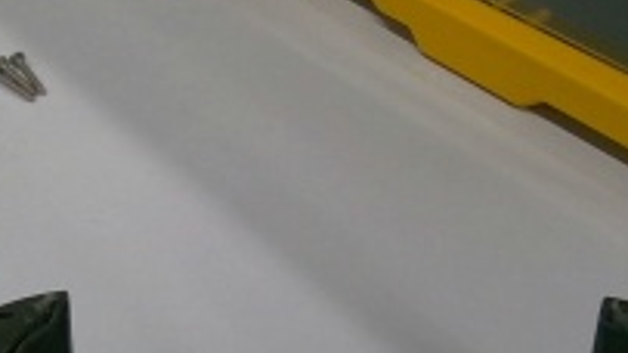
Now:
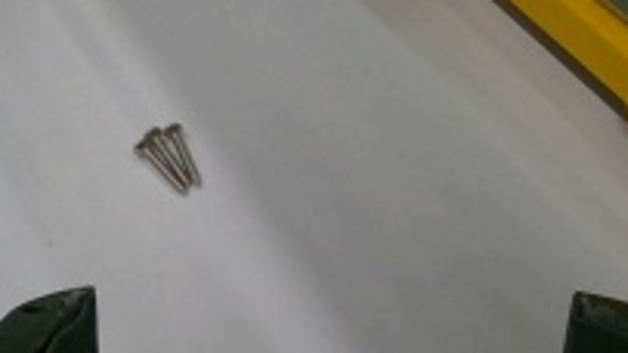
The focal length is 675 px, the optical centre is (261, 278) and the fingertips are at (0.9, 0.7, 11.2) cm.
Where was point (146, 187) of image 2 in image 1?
out of view
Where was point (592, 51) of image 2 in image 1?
out of view
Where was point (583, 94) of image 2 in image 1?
[341, 2]
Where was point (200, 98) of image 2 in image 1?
[38, 37]
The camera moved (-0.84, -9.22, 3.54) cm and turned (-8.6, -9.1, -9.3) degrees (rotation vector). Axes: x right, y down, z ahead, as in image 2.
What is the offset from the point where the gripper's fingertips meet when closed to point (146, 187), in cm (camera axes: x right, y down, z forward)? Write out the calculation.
Match in image 1: out of view, so can't triangulate
Depth by eye: about 22.7 cm
Right of the camera = (x - centre x) * depth / focal length = (146 - 261) * 22.7 / 675 = -3.9 cm
Down from the camera = (y - centre y) * depth / focal length = (187 - 278) * 22.7 / 675 = -3.1 cm
From the fingertips = (right, down, depth) - fingertips = (-3.9, -3.1, 22.7) - (0.9, 0.7, 11.2) = (-4.8, -3.8, 11.5) cm
Is that point where the fingertips would close? no
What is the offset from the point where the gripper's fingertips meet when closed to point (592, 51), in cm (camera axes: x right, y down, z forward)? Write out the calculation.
Match in image 1: out of view, so can't triangulate
Depth by eye: about 22.8 cm
Right of the camera = (x - centre x) * depth / focal length = (592 - 261) * 22.8 / 675 = 11.2 cm
Down from the camera = (y - centre y) * depth / focal length = (51 - 278) * 22.8 / 675 = -7.7 cm
From the fingertips = (right, down, depth) - fingertips = (11.2, -7.7, 22.8) - (0.9, 0.7, 11.2) = (10.3, -8.4, 11.6) cm
Is that point where the fingertips would close? no
